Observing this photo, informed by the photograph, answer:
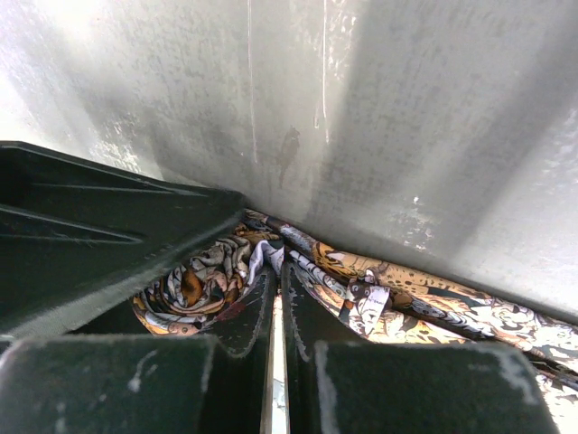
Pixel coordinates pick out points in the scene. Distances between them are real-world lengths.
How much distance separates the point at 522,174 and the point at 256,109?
0.066 m

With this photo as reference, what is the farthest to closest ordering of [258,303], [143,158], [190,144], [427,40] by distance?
[143,158] → [190,144] → [258,303] → [427,40]

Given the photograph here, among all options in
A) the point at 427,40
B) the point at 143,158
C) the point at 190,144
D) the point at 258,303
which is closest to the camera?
the point at 427,40

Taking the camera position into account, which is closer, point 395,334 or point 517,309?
point 517,309

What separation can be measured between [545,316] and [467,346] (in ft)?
0.311

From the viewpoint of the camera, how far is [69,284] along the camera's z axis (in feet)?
0.325

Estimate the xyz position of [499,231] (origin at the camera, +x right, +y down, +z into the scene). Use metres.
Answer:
(0.055, 0.003, 0.091)

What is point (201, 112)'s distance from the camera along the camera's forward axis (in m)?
0.106

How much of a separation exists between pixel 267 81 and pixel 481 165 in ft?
0.179

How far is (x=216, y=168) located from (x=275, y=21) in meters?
0.059

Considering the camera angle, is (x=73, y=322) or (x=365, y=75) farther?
(x=73, y=322)

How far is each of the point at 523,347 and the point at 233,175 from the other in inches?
4.30

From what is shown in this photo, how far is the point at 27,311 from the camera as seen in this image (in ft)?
0.306

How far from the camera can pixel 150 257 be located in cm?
10.7

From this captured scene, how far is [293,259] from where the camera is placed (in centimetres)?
13.5

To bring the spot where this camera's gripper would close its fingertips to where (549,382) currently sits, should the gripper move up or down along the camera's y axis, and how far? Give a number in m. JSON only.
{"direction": "down", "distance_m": 0.031}

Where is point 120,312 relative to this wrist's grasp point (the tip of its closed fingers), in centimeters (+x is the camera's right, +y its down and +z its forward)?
(-7.5, 2.3, 1.4)

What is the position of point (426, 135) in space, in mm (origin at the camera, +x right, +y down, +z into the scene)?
(31, -19, 80)

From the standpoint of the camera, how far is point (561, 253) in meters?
0.087

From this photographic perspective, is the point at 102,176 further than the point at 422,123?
Yes

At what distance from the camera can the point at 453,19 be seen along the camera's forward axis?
0.061m

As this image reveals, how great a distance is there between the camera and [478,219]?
91mm

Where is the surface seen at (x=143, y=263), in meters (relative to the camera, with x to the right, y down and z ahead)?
(-0.044, 0.013, 0.106)

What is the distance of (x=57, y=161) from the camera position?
0.393 ft

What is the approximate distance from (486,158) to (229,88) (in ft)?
0.216

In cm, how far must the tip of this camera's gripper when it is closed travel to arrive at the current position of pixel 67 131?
10.9

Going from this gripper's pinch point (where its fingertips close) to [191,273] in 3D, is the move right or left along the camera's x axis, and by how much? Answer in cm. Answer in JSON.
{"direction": "left", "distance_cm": 3.5}
